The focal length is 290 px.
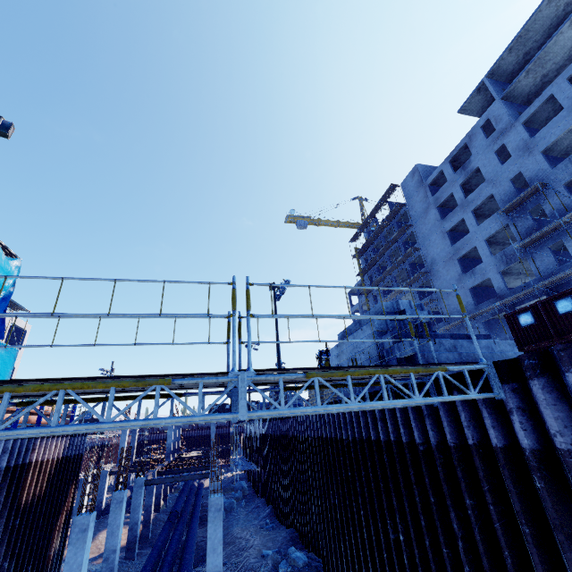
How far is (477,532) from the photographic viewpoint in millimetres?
4828

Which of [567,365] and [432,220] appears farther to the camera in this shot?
[432,220]

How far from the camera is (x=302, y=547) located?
1352 centimetres

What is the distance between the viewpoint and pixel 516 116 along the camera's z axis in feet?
95.6

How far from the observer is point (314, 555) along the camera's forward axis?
467 inches

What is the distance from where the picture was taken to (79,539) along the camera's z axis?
10742 millimetres

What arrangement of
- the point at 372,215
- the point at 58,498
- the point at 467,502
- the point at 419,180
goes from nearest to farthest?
the point at 467,502 < the point at 58,498 < the point at 419,180 < the point at 372,215

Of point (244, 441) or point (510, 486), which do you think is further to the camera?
point (244, 441)

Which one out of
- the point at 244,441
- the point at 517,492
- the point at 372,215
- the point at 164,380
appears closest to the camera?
the point at 164,380

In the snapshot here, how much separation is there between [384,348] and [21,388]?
7.94 m

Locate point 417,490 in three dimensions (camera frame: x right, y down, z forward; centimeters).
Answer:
(289, 448, 627)

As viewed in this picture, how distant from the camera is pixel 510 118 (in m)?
28.9

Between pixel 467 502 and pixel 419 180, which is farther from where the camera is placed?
pixel 419 180

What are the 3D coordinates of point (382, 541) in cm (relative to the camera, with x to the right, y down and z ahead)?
(251, 666, 747)

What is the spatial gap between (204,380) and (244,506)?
27.8m

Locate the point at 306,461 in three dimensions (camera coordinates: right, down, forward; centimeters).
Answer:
(96, 835, 1360)

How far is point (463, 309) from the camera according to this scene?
504 centimetres

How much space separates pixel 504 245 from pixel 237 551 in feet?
127

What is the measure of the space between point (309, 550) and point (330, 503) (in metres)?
4.22

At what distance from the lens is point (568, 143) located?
26.0 metres

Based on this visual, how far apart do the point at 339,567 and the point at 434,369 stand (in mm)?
10363

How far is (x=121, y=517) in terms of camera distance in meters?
15.0

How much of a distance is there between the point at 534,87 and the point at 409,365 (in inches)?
1587
